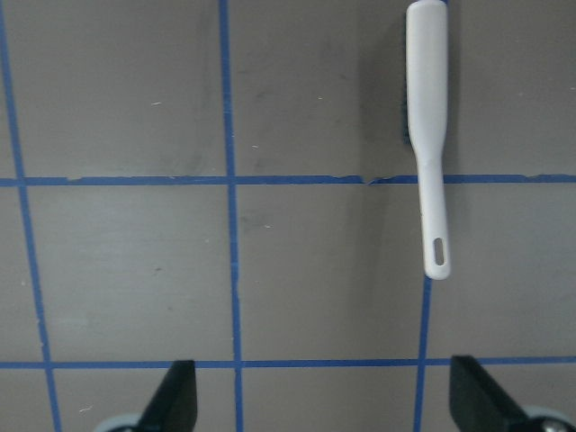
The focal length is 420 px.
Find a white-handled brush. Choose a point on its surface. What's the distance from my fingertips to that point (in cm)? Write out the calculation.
Where the fingertips would meet: at (320, 367), depth ≈ 16.0 cm
White-handled brush: at (427, 15), depth ≈ 39.7 cm
Forward = object depth - fingertip depth = 39.7 - 16.0 = 23.7 cm
Right of the fingertips ≈ 11.9 cm
Down from the fingertips ≈ -25.0 cm
Distance = √(forward² + right² + down²) = √(23.7² + 11.9² + (-25.0)²) = 36.4 cm
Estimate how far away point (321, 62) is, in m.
0.457
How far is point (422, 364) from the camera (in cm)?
54.1
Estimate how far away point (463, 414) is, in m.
0.135
